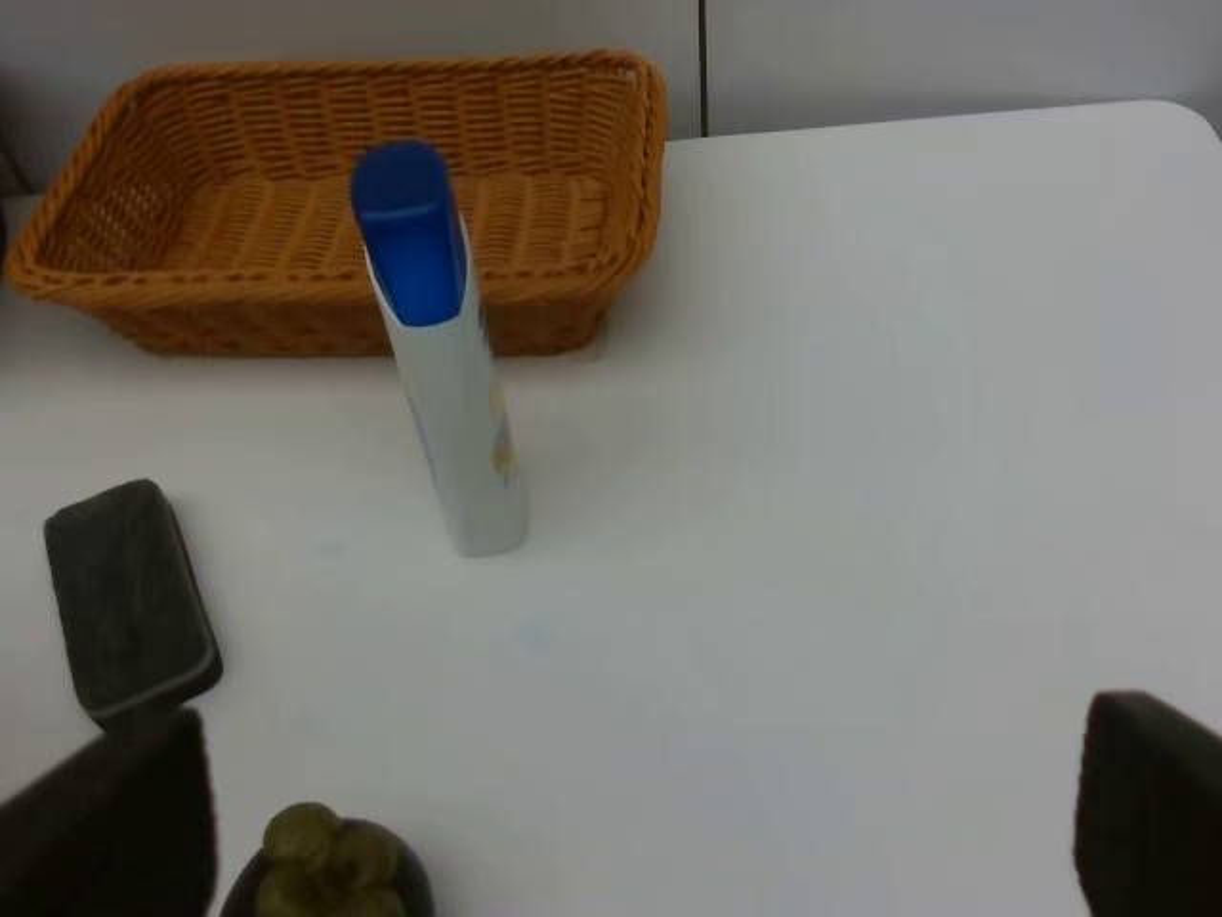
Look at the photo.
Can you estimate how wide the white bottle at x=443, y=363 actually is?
3.2 cm

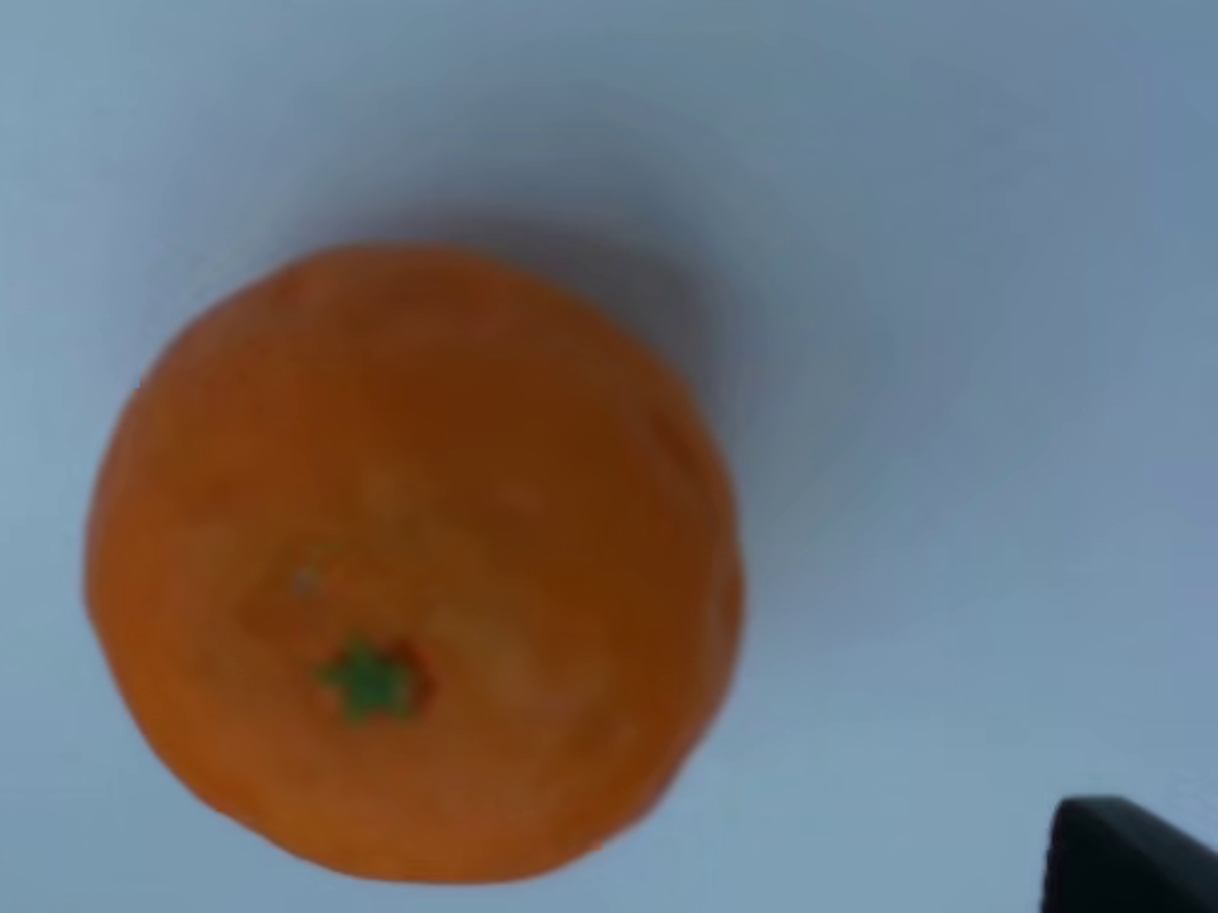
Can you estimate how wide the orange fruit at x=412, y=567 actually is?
7.4 cm

